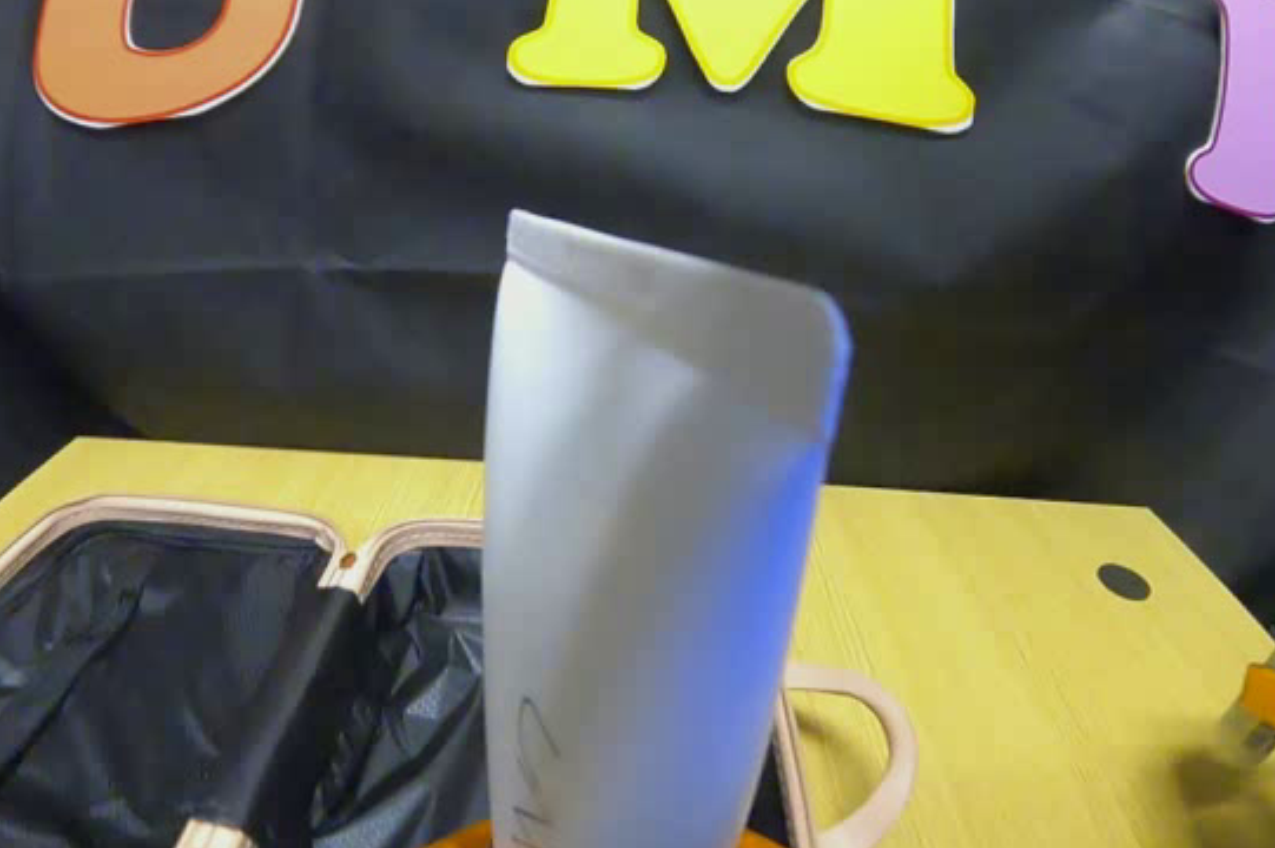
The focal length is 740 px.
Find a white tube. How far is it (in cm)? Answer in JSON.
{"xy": [665, 354], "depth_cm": 5.9}
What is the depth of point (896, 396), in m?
0.578
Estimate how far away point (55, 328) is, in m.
0.510
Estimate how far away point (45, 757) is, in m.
0.261
